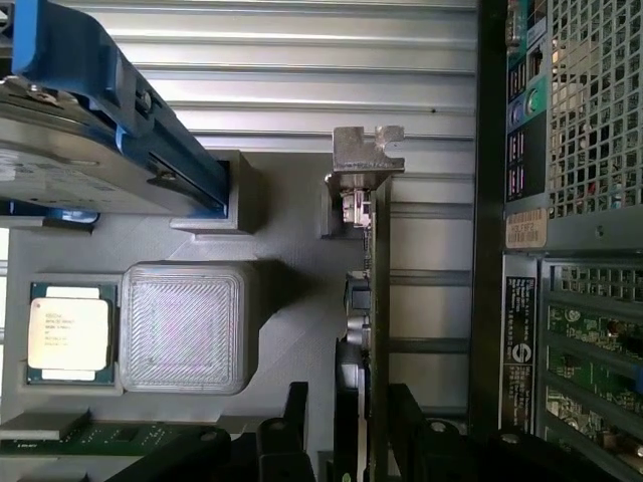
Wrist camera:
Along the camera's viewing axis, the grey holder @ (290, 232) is 22.3 cm out.
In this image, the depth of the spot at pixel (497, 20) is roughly 21.4 cm.
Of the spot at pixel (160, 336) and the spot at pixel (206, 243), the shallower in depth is the spot at pixel (160, 336).
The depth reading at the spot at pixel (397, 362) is 22.5 cm.
